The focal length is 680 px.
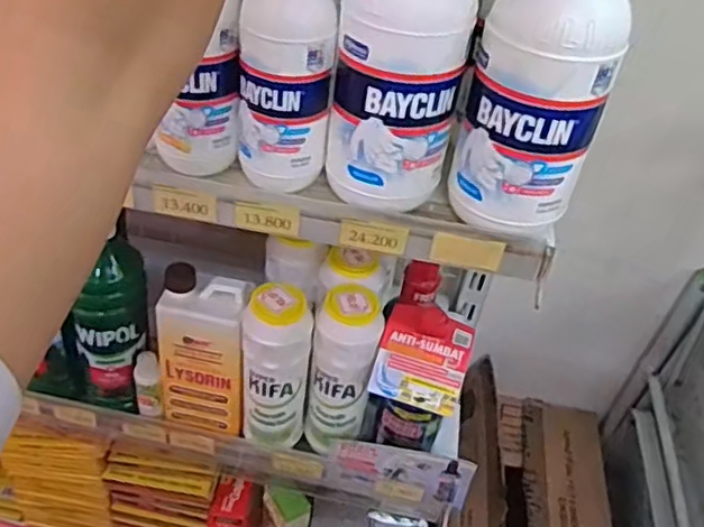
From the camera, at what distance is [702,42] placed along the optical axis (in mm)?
811

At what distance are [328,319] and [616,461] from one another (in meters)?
0.773

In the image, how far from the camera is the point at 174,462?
93.4 centimetres

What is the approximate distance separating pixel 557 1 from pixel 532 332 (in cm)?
73.3

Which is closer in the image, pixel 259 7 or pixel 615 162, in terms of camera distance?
pixel 259 7

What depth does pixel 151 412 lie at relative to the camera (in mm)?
780

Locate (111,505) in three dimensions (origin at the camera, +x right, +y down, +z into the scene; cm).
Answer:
(-35.2, 35.4, 98.7)

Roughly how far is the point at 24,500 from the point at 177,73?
3.280 ft

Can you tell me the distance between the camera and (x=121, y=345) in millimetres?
733

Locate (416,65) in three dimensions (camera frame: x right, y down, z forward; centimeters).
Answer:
(4.2, -12.9, 44.9)

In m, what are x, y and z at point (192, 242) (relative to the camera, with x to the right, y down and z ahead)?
(-0.254, -0.033, 1.079)

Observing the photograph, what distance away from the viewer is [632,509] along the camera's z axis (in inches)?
45.61

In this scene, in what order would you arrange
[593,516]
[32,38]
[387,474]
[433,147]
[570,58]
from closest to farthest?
[32,38], [570,58], [433,147], [387,474], [593,516]

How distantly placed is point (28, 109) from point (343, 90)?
1.028 ft

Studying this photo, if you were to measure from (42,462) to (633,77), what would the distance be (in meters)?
0.939

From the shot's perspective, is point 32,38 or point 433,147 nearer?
point 32,38

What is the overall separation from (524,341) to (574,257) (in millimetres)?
185

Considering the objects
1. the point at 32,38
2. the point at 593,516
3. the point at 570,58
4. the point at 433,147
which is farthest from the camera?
the point at 593,516

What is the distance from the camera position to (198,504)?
3.136ft

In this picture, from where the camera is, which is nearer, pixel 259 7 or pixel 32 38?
pixel 32 38

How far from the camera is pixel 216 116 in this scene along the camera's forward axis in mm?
513

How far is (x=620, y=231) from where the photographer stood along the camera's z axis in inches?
36.74

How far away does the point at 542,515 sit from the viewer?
110.3 cm
